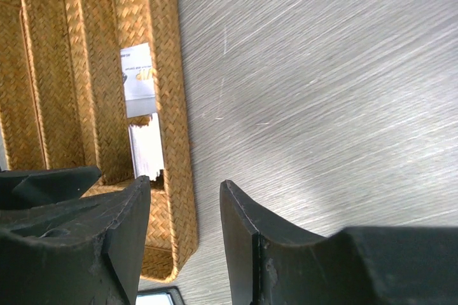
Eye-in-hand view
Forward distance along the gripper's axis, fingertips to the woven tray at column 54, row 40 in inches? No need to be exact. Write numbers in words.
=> ten inches
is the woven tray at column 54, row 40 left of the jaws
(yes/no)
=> yes
